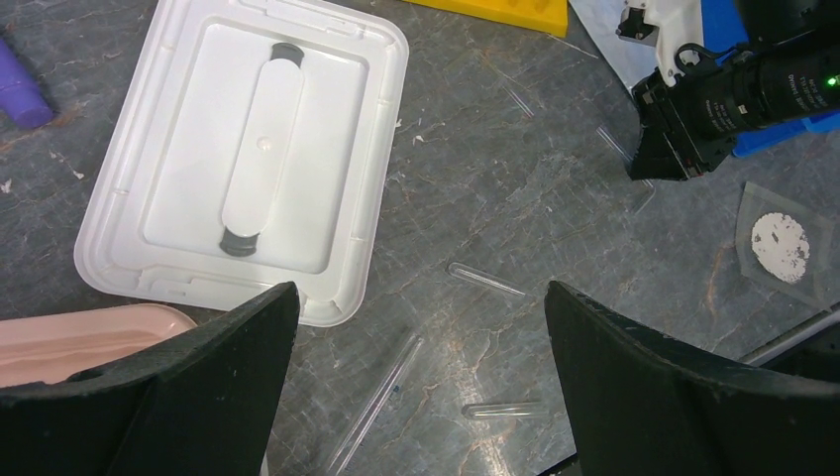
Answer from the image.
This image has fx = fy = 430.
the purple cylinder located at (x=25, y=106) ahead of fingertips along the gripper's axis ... 0.202 meters
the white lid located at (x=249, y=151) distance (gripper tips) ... 0.286 meters
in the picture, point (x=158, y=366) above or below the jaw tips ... Below
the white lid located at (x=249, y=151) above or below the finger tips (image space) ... Above
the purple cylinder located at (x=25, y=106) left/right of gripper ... Left
